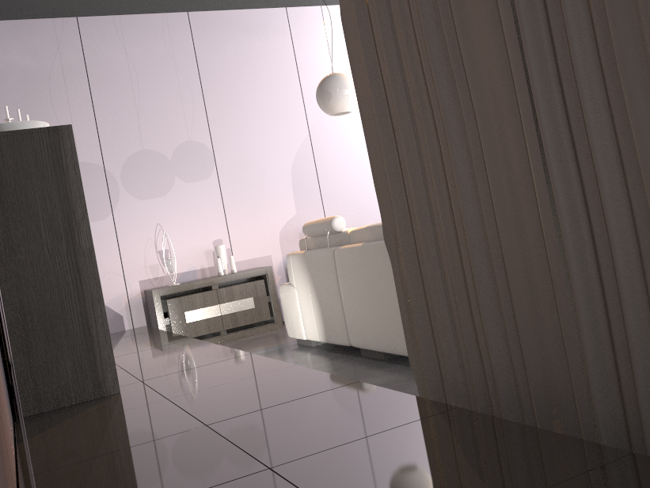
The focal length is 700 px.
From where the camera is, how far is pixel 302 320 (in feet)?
15.9

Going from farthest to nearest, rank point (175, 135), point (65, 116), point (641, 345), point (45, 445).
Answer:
1. point (175, 135)
2. point (65, 116)
3. point (45, 445)
4. point (641, 345)

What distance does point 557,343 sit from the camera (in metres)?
1.61

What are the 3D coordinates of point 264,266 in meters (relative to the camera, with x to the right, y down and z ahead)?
(-0.57, 0.21, 6.57)

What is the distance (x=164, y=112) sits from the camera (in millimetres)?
6255

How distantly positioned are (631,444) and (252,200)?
532cm

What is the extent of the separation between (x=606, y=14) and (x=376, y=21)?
81cm

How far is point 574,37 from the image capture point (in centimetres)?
140

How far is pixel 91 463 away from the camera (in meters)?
1.80

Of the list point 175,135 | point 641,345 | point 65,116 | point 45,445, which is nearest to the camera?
point 641,345

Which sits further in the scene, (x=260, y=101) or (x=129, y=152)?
(x=260, y=101)

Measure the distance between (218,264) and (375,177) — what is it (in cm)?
411

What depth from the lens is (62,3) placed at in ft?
18.4

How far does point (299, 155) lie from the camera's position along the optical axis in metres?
6.79

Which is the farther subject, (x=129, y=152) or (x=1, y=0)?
(x=129, y=152)

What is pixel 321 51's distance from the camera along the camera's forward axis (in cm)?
696

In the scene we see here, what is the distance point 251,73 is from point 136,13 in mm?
1173

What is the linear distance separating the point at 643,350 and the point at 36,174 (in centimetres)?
219

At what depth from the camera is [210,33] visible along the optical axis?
6483 millimetres

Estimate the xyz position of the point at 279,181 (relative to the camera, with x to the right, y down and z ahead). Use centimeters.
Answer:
(-44, -60, 668)

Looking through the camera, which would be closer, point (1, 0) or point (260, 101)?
point (1, 0)

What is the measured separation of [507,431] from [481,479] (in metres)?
0.25

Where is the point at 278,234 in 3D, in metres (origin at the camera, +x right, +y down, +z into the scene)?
(-0.44, -0.09, 6.65)
